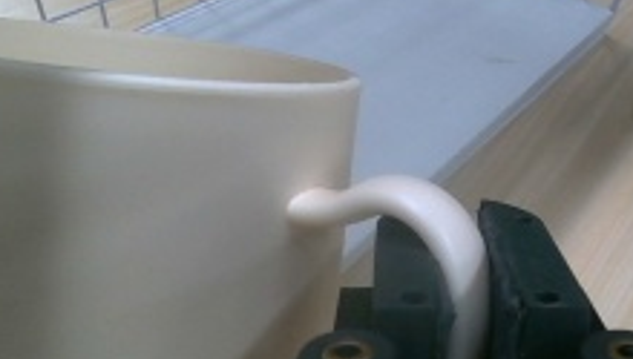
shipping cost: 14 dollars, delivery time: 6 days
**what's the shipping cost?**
the shipping cost is 14 dollars.

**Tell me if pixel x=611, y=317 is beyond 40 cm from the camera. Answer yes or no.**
no

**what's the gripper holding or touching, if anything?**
it has the handle of a cream-colored mug between its jaws.

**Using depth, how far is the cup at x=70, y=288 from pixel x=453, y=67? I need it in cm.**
23.7

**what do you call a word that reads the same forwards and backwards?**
it's called a palindrome.

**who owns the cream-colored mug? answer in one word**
unknown

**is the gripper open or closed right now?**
mostly closed, around something

